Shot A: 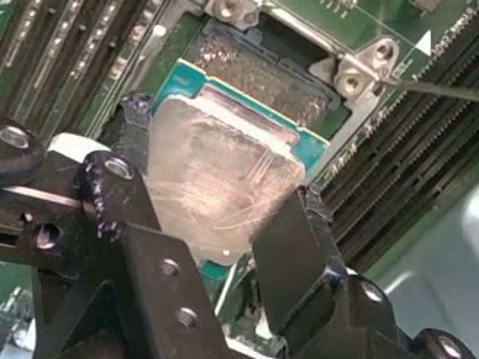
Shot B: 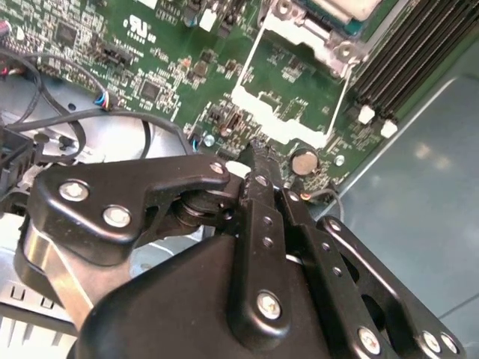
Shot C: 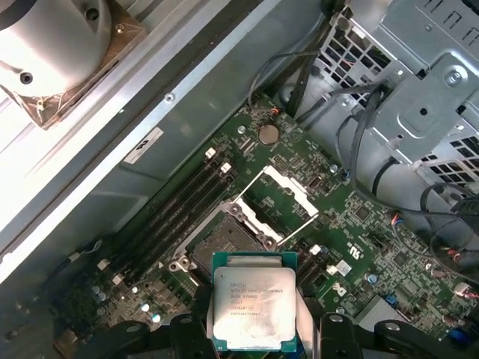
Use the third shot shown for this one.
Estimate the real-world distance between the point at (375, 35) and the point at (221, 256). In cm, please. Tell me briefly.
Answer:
Close to 20.2 centimetres.
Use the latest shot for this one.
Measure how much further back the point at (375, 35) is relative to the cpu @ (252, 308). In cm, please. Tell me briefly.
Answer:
Looks like 7.2 centimetres.
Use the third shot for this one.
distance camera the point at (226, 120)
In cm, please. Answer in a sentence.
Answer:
That's 30.2 centimetres.
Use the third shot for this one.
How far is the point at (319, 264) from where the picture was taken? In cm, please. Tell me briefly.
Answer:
Estimated at 28.5 centimetres.
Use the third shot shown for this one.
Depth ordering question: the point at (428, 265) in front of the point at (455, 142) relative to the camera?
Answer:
Nope
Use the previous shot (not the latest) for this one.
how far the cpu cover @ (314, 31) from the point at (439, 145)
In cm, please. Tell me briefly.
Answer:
Straight line: 10.1 centimetres.
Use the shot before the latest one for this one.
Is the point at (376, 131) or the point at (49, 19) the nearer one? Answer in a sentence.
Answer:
It's the point at (49, 19).
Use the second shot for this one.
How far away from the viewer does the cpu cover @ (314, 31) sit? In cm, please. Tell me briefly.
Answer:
About 17.3 centimetres from the camera.
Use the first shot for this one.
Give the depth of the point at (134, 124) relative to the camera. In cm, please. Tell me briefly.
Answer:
13.0 centimetres from the camera.
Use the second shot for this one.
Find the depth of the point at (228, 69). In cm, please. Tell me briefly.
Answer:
19.2 centimetres or so.
